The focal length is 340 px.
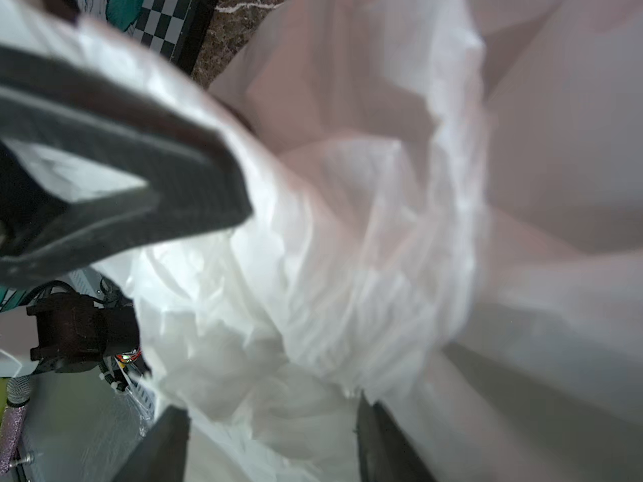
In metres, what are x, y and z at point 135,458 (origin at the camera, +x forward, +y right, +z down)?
(0.069, -0.040, 0.043)

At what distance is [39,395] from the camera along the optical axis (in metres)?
0.626

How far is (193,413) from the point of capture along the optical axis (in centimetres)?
9.8

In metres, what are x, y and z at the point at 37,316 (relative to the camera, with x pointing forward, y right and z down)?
(0.349, -0.330, 0.083)

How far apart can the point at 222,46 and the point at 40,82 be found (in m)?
0.457

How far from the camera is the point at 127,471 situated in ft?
0.215

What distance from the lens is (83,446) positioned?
534 mm

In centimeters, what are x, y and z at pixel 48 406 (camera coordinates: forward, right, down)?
(60.3, -54.0, 30.5)

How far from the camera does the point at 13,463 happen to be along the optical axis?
64.9cm

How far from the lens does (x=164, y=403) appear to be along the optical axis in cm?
9.3

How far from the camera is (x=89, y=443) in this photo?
0.525 m

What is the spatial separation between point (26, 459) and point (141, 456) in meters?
0.886

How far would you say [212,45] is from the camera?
44.1 cm

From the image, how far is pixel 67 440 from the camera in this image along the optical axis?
561mm
